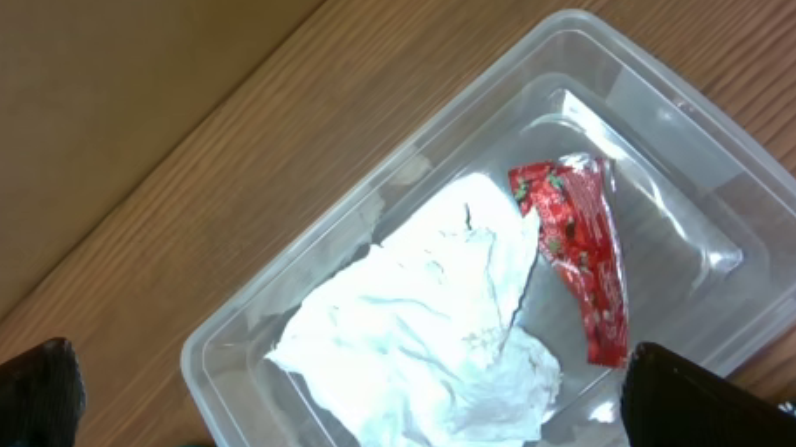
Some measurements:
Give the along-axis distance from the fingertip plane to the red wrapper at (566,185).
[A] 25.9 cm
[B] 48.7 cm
[A]
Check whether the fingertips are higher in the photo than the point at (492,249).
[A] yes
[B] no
[B]
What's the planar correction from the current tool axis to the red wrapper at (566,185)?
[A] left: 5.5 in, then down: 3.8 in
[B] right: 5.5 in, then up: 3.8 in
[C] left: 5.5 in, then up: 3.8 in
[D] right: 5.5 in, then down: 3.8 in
[D]
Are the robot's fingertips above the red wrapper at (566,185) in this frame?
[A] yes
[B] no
[B]
